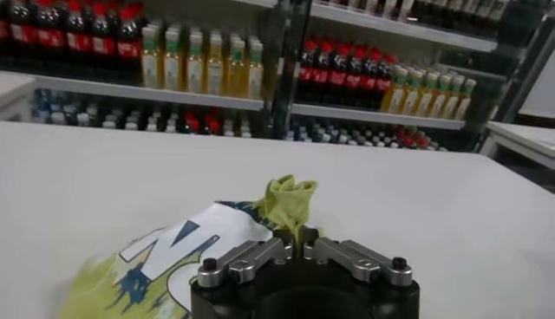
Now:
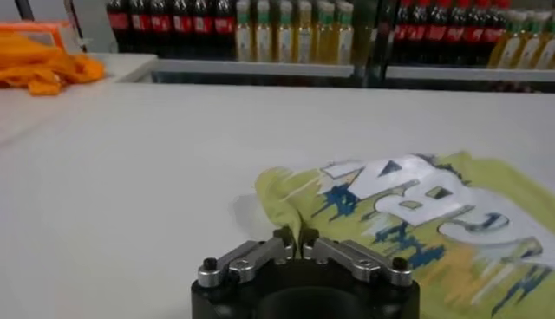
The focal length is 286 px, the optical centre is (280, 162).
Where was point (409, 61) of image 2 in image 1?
[315, 100]
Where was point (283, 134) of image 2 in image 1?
[144, 196]
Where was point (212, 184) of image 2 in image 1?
[32, 267]
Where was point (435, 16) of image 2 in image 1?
[336, 63]
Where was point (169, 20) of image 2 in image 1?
[61, 36]
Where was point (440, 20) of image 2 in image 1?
[341, 67]
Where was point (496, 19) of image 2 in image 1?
[385, 72]
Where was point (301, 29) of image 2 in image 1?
[211, 61]
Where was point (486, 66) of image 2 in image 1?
[379, 110]
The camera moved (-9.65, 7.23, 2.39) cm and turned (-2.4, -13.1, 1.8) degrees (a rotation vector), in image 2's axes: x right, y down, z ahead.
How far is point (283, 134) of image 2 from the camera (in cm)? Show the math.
Same point in image 1: (144, 196)
Lens distortion: small
Corrected for the turn = (144, 196) rotated by (2.4, 13.1, -1.8) degrees = (219, 185)
Shift in x = 219 - 283 = -64 px
Pixels from centre = 219 - 280 = -61 px
Depth = (focal length × move right - pixels from centre × move ahead) / shift = (286 × (-9.65) - (-61) × 2.39) / (-64) = (-2759.9 - (-145.79)) / (-64) = -2614.11 / (-64) = 40.8 cm
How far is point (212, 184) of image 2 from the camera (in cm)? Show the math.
Same point in image 1: (32, 267)
Lens distortion: small
Corrected for the turn = (32, 267) rotated by (2.4, 13.1, -1.8) degrees = (134, 245)
Shift in x = 134 - 212 = -78 px
Pixels from centre = 134 - 280 = -146 px
Depth = (focal length × move right - pixels from centre × move ahead) / shift = (286 × (-9.65) - (-146) × 2.39) / (-78) = (-2759.9 - (-348.94)) / (-78) = -2410.96 / (-78) = 30.9 cm
